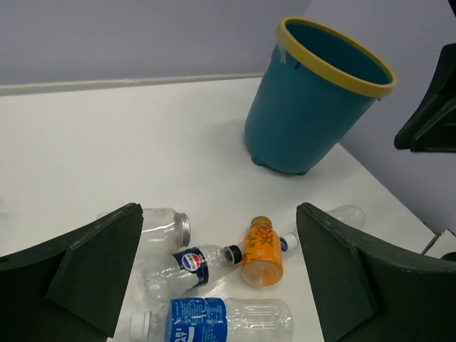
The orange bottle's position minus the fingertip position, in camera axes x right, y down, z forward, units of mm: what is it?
(53, 98, 269)
